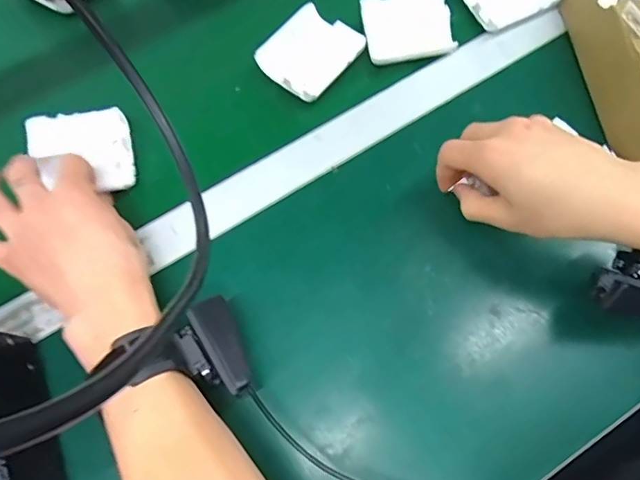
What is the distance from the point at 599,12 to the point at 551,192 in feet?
0.658

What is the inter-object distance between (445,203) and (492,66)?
0.157 m

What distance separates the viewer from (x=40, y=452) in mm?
349

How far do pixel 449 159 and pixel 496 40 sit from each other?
0.183m

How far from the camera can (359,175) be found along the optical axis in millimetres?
426

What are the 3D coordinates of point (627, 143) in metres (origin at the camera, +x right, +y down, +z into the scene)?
(0.249, -0.078, 0.368)

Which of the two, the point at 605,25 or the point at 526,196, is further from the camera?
the point at 605,25

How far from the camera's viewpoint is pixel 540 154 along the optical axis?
0.294m

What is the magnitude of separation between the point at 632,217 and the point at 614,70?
0.551 feet

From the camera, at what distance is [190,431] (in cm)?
29.0

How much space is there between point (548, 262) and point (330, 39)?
0.276m

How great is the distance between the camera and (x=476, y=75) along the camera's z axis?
463 millimetres

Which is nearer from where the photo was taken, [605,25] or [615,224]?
[615,224]

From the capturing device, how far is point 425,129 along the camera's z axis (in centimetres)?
42.1

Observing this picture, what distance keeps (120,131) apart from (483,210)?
0.308m

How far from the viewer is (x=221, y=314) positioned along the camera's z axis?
0.359 m

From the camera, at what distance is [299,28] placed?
0.459 m

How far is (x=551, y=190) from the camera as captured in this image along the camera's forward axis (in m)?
0.289

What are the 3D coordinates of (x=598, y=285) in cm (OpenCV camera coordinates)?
(19.3, 3.1, 31.2)

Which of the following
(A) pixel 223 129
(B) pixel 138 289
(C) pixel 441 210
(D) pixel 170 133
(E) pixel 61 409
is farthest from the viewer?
(A) pixel 223 129

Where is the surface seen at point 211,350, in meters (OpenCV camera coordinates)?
(-0.072, 0.076, 0.342)

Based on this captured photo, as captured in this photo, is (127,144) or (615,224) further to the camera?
(127,144)

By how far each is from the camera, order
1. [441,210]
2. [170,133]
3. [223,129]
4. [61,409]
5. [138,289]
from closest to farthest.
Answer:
[61,409], [170,133], [138,289], [441,210], [223,129]
